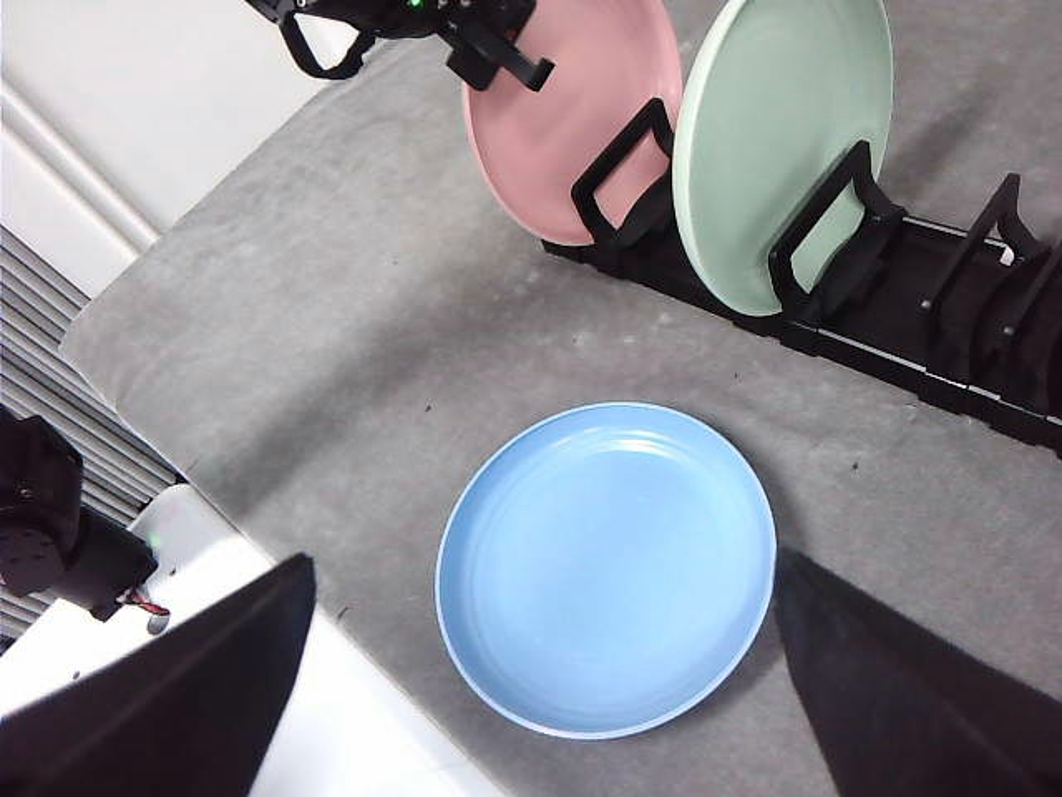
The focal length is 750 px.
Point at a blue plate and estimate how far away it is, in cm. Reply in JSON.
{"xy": [606, 568], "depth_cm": 43.6}
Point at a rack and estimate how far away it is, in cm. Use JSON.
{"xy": [905, 324], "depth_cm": 45.5}
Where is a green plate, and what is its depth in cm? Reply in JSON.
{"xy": [790, 78], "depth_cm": 43.0}
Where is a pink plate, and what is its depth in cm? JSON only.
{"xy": [614, 48], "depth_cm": 55.8}
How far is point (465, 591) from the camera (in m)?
0.450
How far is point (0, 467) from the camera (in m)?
0.461
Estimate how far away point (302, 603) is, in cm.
11.7
